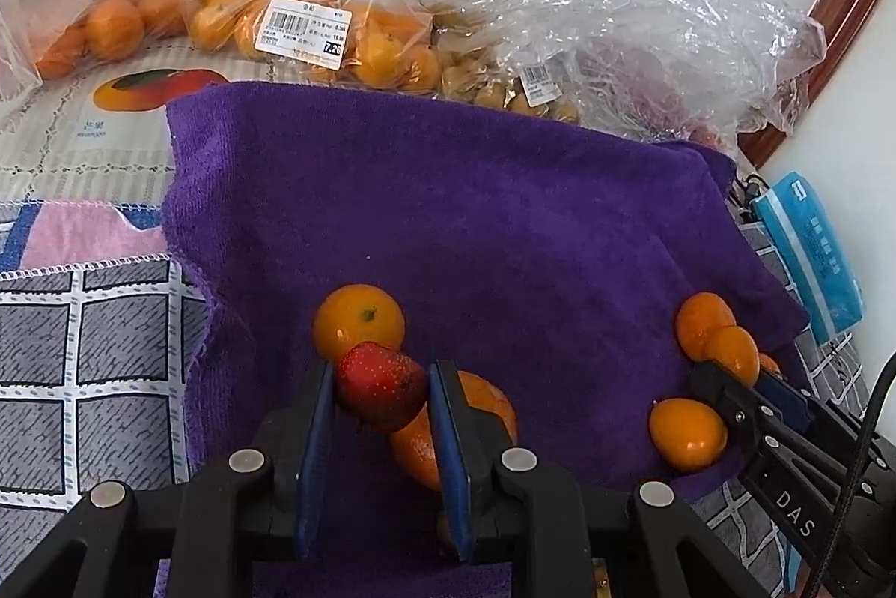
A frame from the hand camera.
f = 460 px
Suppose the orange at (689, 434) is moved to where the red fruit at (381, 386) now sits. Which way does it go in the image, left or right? Left.
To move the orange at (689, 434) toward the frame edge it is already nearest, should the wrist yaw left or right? Left.
